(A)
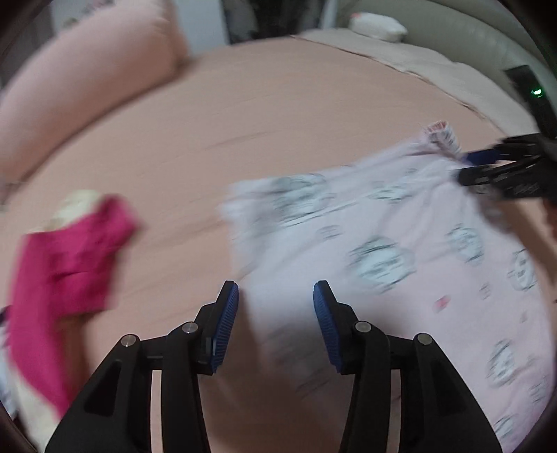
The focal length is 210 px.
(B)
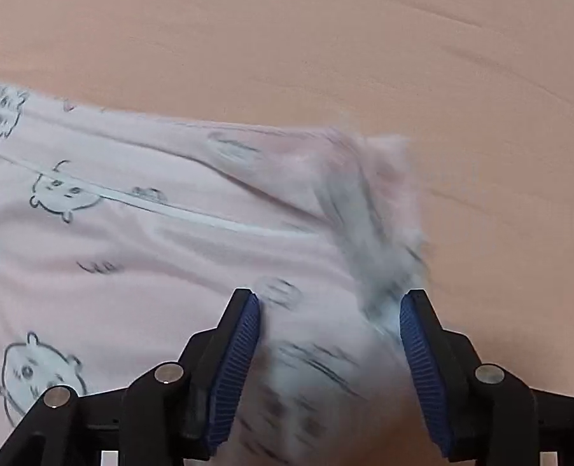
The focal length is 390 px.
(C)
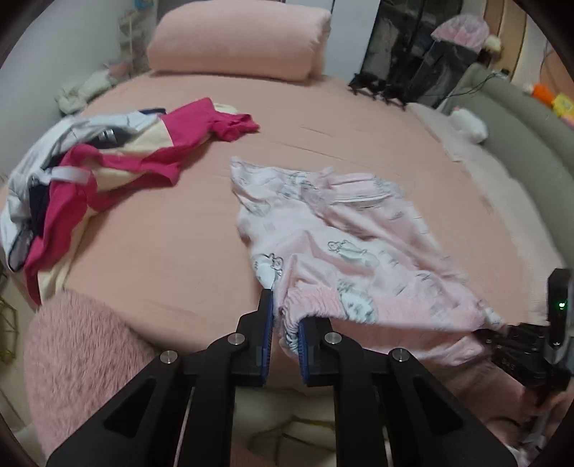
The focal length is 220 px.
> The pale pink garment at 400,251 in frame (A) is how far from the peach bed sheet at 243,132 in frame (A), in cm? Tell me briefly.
That's roughly 22.0 centimeters.
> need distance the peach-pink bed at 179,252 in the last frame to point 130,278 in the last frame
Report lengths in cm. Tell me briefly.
Straight line: 6.7 centimeters.
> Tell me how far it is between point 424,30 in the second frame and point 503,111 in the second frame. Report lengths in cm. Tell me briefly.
roughly 6.8 centimeters
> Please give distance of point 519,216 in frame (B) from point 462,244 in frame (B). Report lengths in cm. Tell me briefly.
I get 3.4 centimeters.
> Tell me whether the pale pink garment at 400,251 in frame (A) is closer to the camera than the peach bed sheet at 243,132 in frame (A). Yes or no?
yes
